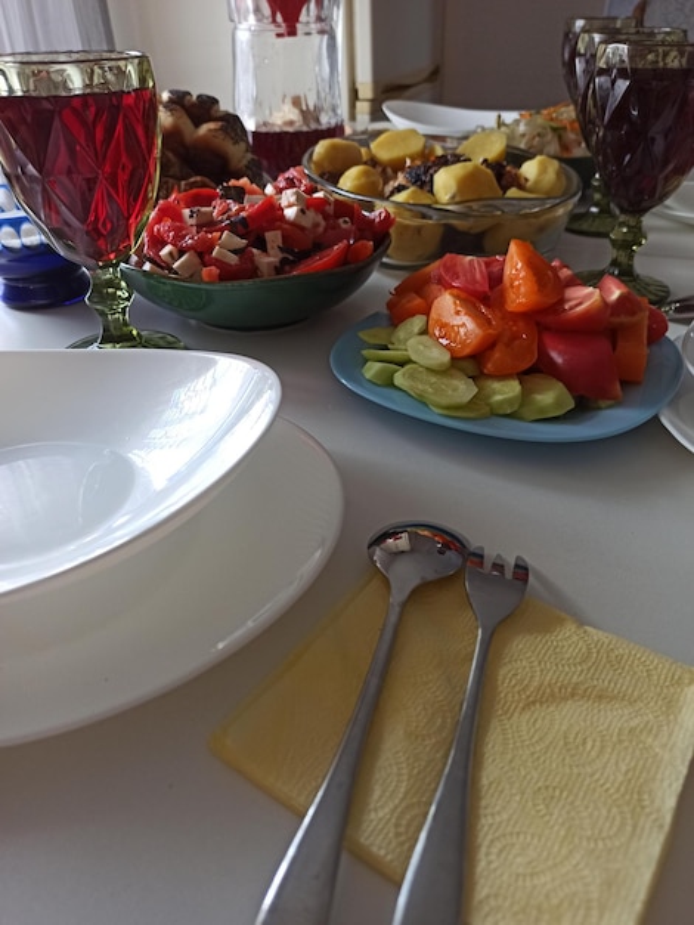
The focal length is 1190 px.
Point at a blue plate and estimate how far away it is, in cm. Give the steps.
Position in the image: (514, 429)
Opposite edges: (334, 373), (665, 405)
Apparent size = sqrt((665 - 334)**2 + (405 - 373)**2) = 333 px
Real size ~ 18.8 cm
Depth = focal length * real size / apparent size = 1190 * 18.8 / 333 = 67.2 cm
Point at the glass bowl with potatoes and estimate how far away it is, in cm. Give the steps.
Position in the image: (448, 191)
Opposite edges: (303, 164), (572, 209)
Apparent size = sqrt((572 - 303)**2 + (209 - 164)**2) = 273 px
Real size ~ 20.3 cm
Depth = focal length * real size / apparent size = 1190 * 20.3 / 273 = 88.5 cm
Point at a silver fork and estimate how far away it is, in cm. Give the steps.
Position in the image: (452, 792)
Opposite edges: (425, 919), (499, 556)
Apparent size = sqrt((499 - 425)**2 + (919 - 556)**2) = 370 px
Real size ~ 14.9 cm
Depth = focal length * real size / apparent size = 1190 * 14.9 / 370 = 47.9 cm
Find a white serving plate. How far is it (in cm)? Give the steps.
Position in the image: (442, 117)
Opposite edges: (384, 113), (517, 117)
Apparent size = sqrt((517 - 384)**2 + (117 - 113)**2) = 133 px
Real size ~ 13.7 cm
Depth = focal length * real size / apparent size = 1190 * 13.7 / 133 = 122.6 cm
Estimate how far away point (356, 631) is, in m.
0.546
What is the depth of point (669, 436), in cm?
67.0
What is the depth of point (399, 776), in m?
0.495
